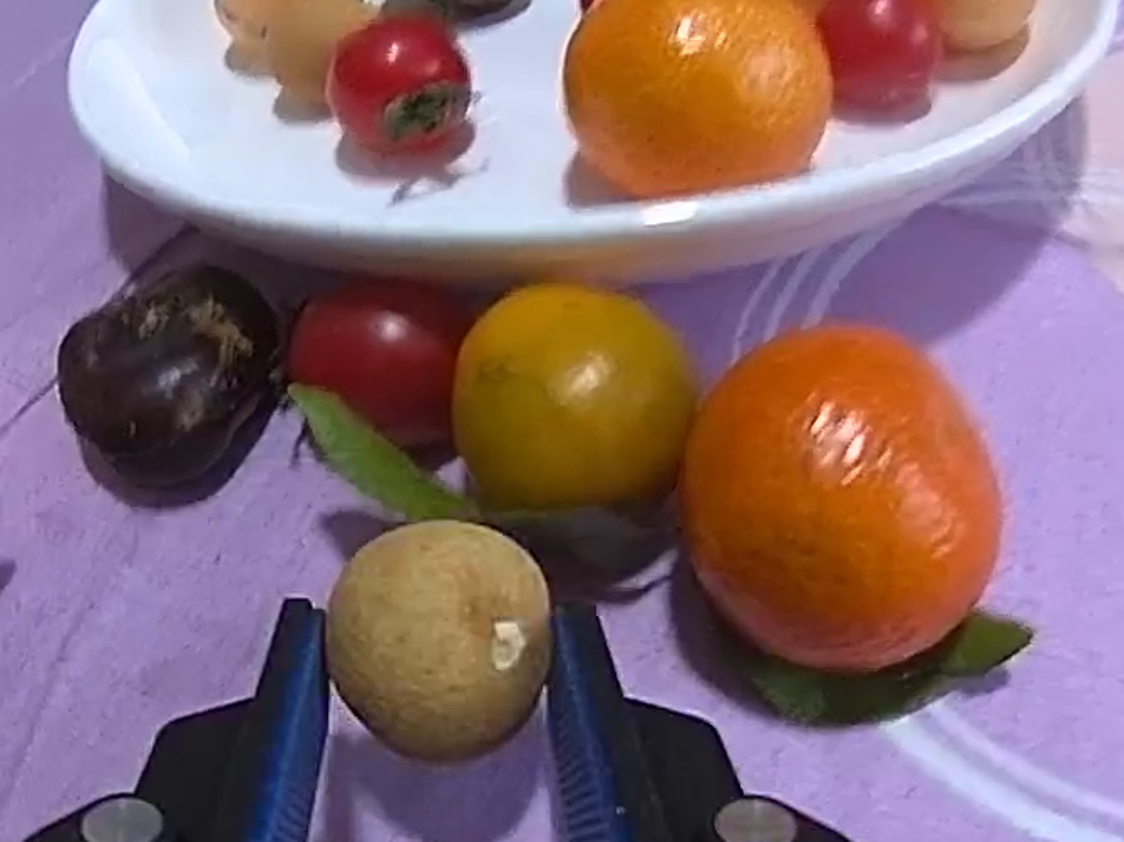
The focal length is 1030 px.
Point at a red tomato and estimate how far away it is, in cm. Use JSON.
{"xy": [376, 349], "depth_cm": 16.6}
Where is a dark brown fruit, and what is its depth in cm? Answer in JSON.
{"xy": [168, 375], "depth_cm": 17.9}
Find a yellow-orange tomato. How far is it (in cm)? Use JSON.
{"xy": [572, 394], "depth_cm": 14.1}
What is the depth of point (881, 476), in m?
0.115
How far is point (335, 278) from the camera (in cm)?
18.6
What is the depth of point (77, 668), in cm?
16.5
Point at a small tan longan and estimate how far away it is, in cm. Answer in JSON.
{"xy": [439, 657], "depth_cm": 11.1}
